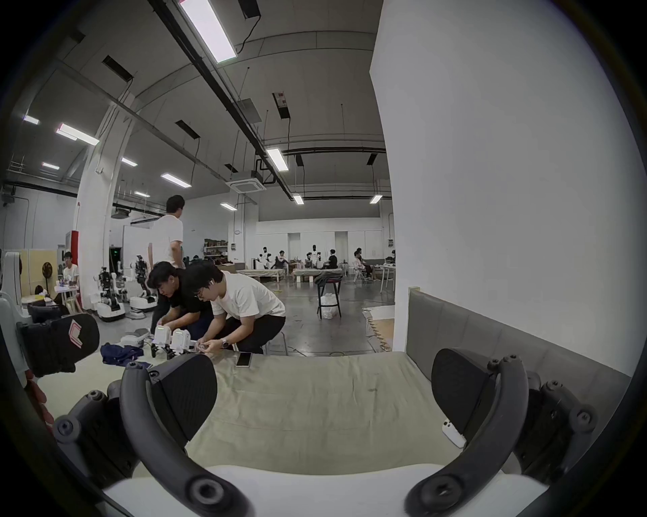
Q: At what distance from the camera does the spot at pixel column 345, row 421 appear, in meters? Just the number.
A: 0.51
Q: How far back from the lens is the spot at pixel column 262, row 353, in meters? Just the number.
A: 1.14
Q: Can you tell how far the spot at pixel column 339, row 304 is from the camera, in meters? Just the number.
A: 4.12
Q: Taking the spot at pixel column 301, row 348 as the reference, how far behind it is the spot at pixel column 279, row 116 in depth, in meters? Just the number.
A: 2.54
